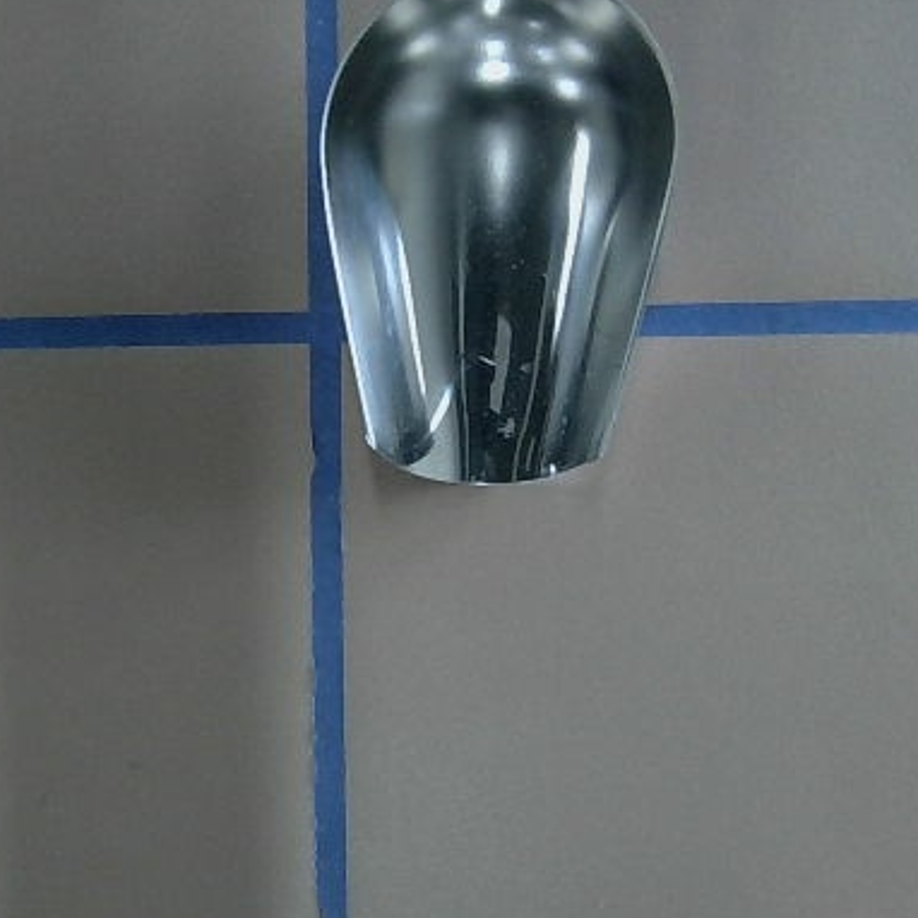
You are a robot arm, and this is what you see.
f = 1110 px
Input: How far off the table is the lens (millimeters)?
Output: 348 mm.
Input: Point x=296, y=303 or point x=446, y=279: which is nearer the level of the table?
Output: Point x=296, y=303.
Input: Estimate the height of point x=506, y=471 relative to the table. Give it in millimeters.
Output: 17 mm.
